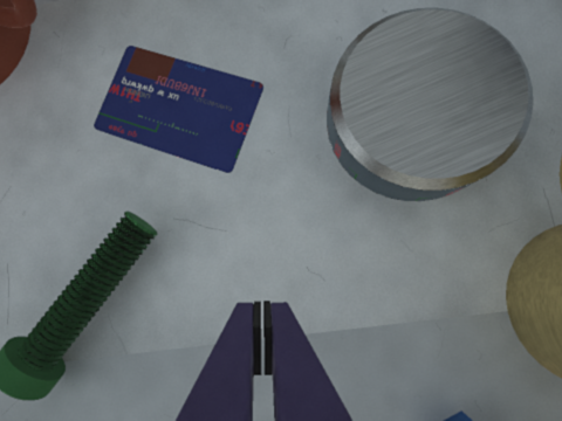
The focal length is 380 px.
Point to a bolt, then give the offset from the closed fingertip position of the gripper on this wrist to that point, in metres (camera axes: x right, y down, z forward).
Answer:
(69, 315), offset (-0.093, 0.012, 0.047)

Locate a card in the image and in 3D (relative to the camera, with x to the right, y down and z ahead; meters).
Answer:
(179, 108), at (-0.057, -0.057, 0.211)

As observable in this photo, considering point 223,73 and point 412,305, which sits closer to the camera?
point 412,305

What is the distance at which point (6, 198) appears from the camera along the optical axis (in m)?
0.21

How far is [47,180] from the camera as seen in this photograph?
210mm

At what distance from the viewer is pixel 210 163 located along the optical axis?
205 millimetres

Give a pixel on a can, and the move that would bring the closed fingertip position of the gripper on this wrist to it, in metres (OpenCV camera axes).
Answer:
(427,104), offset (0.069, -0.083, 0.040)

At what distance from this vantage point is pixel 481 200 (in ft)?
0.64

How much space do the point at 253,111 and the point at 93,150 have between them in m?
0.09

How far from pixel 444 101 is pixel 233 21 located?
0.12 meters

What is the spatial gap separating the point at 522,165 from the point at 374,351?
117mm

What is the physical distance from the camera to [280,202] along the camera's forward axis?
0.20m

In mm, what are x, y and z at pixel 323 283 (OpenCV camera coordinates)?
(21, 37, 193)

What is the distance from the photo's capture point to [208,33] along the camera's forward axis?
219mm

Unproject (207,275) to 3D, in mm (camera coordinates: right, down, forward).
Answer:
(-38, 34, 197)

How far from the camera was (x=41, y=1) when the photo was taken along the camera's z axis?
0.751ft

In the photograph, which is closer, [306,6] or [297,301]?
[297,301]

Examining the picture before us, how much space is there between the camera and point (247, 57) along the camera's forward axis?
0.704 feet

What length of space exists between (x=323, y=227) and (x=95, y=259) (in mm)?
113
